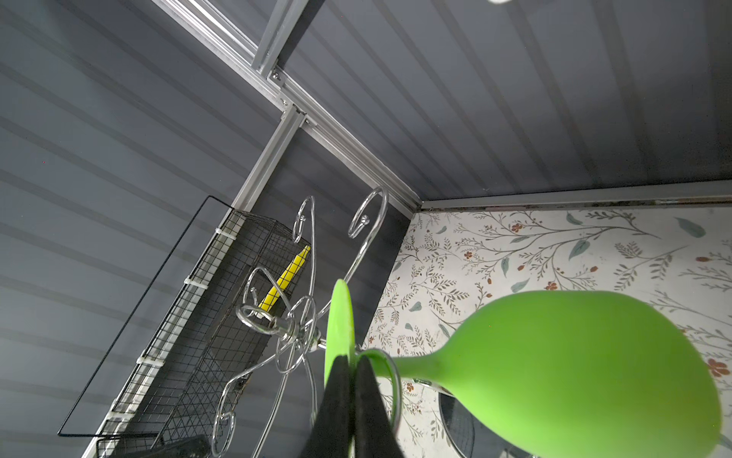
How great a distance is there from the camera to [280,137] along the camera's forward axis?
0.508 meters

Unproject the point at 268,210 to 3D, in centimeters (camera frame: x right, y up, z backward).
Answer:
(-17.0, 2.5, -52.0)

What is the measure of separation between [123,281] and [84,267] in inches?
1.98

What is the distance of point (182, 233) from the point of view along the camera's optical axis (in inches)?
16.70

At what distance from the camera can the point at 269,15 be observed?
397 millimetres

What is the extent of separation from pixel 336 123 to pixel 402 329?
43.3cm

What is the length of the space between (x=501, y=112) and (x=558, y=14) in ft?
0.408

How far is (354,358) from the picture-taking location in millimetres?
90

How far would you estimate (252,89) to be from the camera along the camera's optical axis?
50.1cm

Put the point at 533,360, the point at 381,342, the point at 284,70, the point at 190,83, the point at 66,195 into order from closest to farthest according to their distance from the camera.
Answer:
the point at 533,360
the point at 66,195
the point at 190,83
the point at 284,70
the point at 381,342

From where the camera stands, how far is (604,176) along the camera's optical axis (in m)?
0.379

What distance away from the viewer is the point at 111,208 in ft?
1.295

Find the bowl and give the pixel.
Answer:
(460, 428)

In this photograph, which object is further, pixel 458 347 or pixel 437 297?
pixel 437 297

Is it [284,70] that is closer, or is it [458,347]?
[458,347]

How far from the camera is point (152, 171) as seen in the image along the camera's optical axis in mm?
421

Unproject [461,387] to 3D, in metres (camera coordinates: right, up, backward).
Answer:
(0.042, -0.059, -0.098)

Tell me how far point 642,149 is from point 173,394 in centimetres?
76.5
